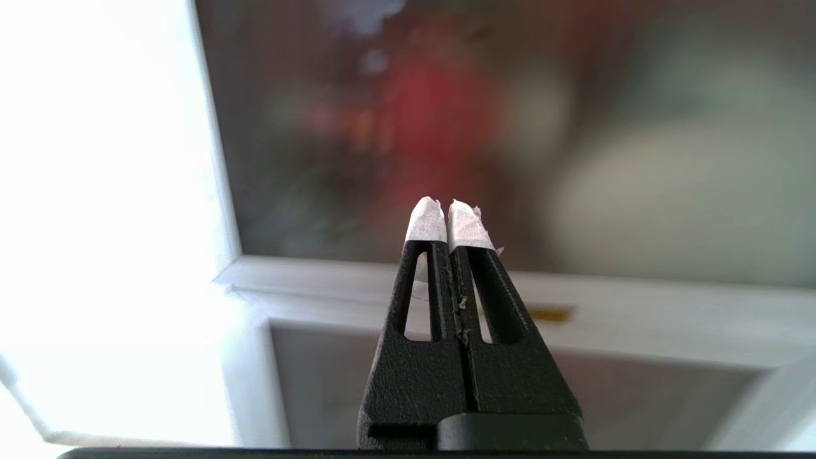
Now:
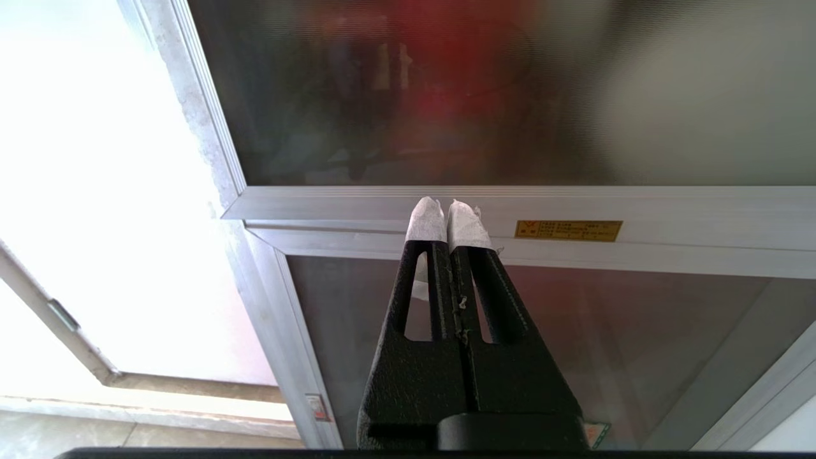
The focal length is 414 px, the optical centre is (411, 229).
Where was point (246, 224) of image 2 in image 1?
[235, 288]
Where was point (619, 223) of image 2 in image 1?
[576, 306]
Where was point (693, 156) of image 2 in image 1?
[635, 252]
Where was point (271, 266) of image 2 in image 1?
[253, 327]
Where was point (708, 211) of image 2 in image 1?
[649, 300]
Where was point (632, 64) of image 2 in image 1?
[580, 174]
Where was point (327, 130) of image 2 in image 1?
[318, 209]
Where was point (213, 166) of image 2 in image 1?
[211, 233]
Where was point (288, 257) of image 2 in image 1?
[270, 320]
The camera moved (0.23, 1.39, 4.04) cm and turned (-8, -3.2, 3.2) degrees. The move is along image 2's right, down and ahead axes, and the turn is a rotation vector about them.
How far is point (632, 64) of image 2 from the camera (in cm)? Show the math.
Same point in image 1: (580, 174)
Lens distortion: small
With the camera's turn undone = (580, 174) rotated by (8, 3.2, -3.2) degrees = (608, 101)
Parallax in y = 101 - 64 = 37 px
Pixels from centre = 101 - 229 = -128 px
Depth = (focal length * move down - pixels from centre * move ahead) / parallax = (414 * 1.39 - (-128) * 4.04) / 37 = (575.46 - (-517.12)) / 37 = 1092.58 / 37 = 29.5 cm
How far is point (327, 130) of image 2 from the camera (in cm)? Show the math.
Same point in image 1: (318, 209)
Lens distortion: small
With the camera's turn undone = (318, 209) rotated by (8, 3.2, -3.2) degrees = (338, 155)
Parallax in y = 155 - 130 = 25 px
Pixels from centre = 155 - 229 = -74 px
Depth = (focal length * move down - pixels from centre * move ahead) / parallax = (414 * 1.39 - (-74) * 4.04) / 25 = (575.46 - (-298.96)) / 25 = 874.42 / 25 = 35.0 cm
